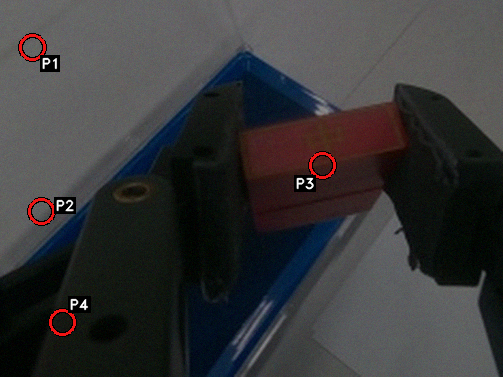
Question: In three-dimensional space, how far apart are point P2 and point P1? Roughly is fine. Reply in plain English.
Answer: 88 millimeters

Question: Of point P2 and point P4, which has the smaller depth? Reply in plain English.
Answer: Point P4 is closest.

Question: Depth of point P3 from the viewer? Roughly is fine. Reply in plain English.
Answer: Estimated at 98 millimeters.

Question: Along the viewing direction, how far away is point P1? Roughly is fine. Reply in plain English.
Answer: Point P1 sits about 230 millimeters away.

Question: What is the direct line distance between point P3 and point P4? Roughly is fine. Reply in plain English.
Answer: Close to 59 millimeters.

